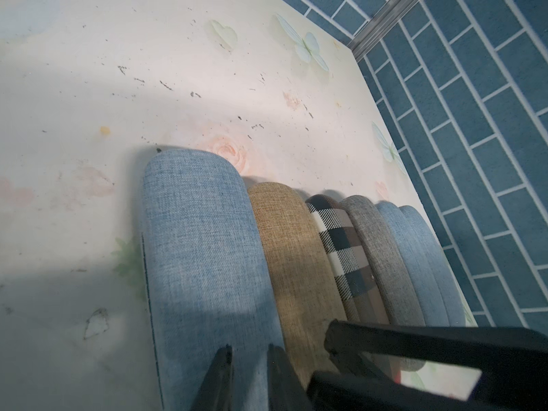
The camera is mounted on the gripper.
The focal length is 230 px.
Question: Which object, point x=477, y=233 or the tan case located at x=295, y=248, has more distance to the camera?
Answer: Point x=477, y=233

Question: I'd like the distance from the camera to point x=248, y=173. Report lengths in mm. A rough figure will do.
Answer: 202 millimeters

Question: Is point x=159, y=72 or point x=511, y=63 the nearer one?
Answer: Point x=159, y=72

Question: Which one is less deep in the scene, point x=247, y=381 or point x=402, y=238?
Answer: Point x=247, y=381

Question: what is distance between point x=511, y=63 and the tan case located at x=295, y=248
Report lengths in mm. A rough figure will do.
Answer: 542 millimeters

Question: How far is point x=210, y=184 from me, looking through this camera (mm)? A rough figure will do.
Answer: 123 millimeters

